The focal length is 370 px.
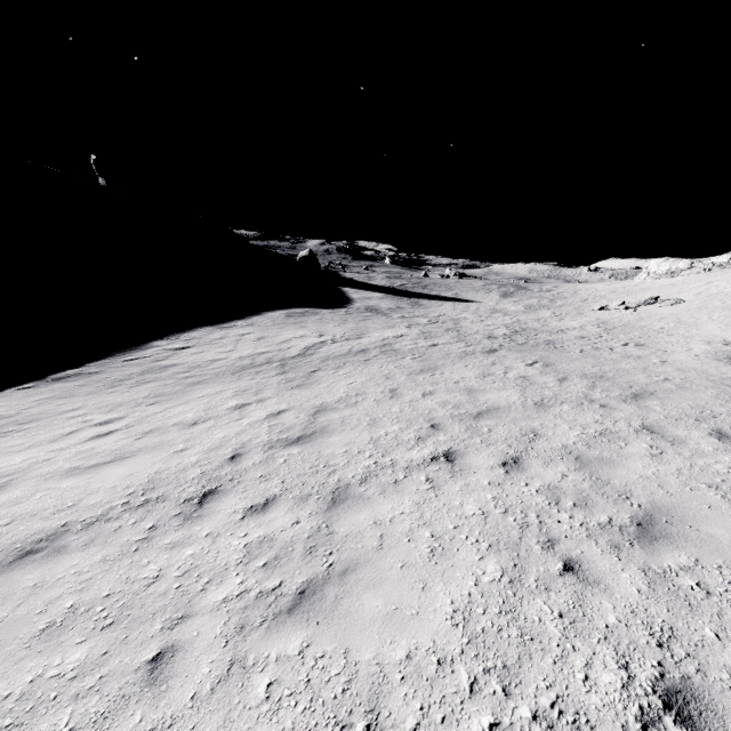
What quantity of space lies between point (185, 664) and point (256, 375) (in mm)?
10683

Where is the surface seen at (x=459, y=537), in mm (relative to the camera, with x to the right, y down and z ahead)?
(1177, 2148, 4566)

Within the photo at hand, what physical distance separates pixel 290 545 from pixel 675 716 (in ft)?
12.5

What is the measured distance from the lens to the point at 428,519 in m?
4.97

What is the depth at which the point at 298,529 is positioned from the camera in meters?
5.01

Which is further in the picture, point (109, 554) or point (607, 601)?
point (109, 554)

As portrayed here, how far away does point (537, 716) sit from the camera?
2641mm

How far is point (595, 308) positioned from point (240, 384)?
28347mm

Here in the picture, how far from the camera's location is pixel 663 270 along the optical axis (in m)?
42.6

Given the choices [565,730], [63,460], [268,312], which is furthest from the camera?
[268,312]

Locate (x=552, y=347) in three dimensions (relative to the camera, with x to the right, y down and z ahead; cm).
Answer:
(797, -76, 1560)

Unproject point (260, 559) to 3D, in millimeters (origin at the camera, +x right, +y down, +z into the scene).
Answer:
(-1296, 2400, 4531)

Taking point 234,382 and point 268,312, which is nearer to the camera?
point 234,382

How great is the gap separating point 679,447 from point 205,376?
1363 centimetres

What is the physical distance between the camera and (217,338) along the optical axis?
65.4 ft

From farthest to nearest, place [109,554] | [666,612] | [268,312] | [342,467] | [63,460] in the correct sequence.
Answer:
[268,312]
[63,460]
[342,467]
[109,554]
[666,612]

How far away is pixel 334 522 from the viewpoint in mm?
5082

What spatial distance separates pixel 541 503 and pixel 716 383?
28.6ft

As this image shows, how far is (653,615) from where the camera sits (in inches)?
132

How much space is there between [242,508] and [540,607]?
163 inches

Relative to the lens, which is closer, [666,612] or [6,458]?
[666,612]

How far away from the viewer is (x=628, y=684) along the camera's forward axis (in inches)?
110

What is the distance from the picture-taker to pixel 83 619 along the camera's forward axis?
3.85 metres
